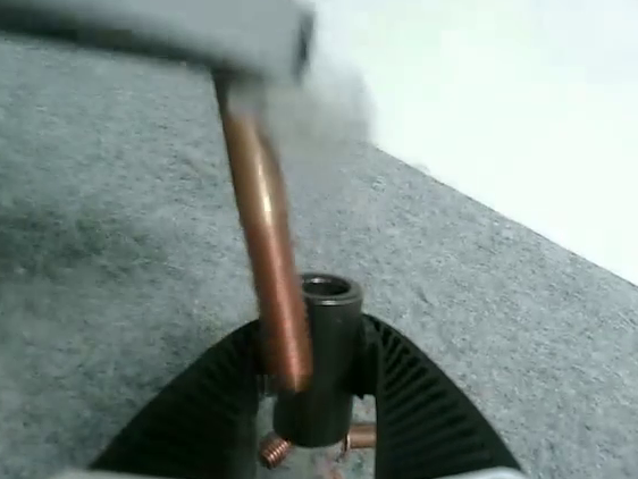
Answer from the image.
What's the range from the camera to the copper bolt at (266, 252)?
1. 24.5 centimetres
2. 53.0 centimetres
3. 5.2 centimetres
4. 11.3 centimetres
4. 11.3 centimetres
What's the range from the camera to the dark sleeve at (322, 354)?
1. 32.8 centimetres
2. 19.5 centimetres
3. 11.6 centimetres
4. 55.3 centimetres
3. 11.6 centimetres
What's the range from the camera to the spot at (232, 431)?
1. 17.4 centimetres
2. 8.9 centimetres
2. 8.9 centimetres
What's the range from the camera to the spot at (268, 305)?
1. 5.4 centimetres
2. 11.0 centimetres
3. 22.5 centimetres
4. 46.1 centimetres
2. 11.0 centimetres
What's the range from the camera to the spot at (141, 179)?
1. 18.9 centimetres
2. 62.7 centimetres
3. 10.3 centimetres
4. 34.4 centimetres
4. 34.4 centimetres
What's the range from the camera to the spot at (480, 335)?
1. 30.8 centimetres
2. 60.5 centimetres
1. 30.8 centimetres
